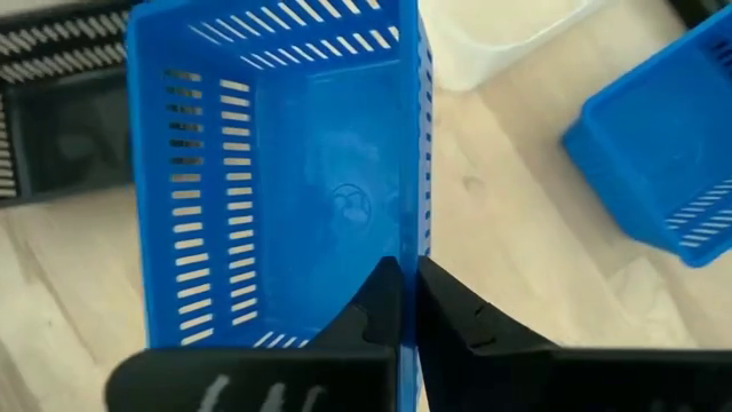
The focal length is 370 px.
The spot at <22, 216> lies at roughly 10.1 in from the camera.
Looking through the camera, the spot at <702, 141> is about 10.1 in away.
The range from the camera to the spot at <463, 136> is 10.3 in.
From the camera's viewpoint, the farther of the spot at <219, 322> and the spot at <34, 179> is the spot at <34, 179>.
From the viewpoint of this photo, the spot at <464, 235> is 10.1 in away.
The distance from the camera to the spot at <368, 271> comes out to 6.3 in.
